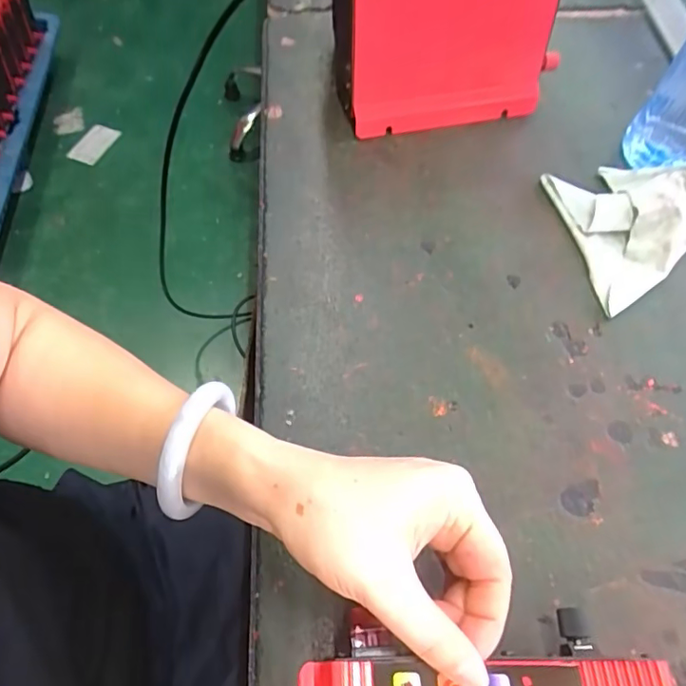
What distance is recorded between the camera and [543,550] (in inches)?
12.46

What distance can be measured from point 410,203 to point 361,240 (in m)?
0.056

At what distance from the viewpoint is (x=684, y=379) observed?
0.377 m

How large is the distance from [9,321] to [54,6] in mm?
1590

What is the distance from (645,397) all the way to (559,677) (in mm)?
219

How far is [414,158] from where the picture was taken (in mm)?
479

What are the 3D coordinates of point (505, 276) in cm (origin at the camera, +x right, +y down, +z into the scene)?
(12.1, -4.9, 41.9)

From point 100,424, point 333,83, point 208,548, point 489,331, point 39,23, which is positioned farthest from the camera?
point 39,23

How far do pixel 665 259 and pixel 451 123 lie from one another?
0.211 metres

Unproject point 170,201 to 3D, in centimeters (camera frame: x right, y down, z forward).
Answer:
(-43.9, -35.5, 137.2)

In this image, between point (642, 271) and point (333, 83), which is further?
point (333, 83)

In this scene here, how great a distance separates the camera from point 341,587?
0.709 ft

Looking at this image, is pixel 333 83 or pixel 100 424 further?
pixel 333 83

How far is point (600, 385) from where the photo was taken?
14.69 inches

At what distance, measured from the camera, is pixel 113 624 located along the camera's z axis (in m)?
0.341

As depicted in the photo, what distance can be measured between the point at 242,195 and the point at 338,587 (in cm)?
130.9

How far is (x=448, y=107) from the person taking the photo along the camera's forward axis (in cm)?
49.3

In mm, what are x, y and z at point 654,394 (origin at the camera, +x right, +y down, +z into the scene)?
(205, 35, 371)

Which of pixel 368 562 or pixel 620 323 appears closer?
pixel 368 562

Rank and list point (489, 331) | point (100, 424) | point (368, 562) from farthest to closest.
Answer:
point (489, 331)
point (100, 424)
point (368, 562)

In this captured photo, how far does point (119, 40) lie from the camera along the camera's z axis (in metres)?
1.479

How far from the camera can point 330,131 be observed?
495 mm

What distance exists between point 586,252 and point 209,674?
459 mm
